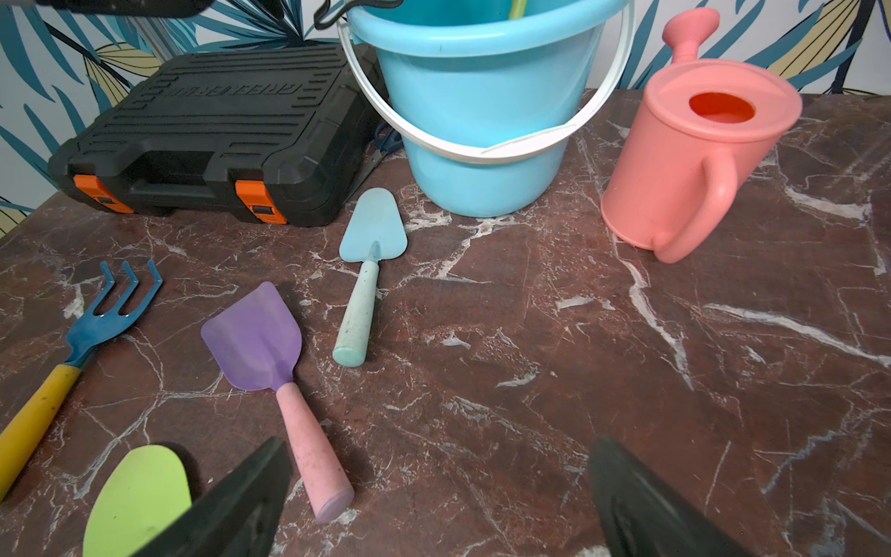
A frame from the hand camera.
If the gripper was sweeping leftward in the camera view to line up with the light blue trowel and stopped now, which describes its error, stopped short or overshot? Stopped short.
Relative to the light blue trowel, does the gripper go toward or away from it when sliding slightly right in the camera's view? Away from.
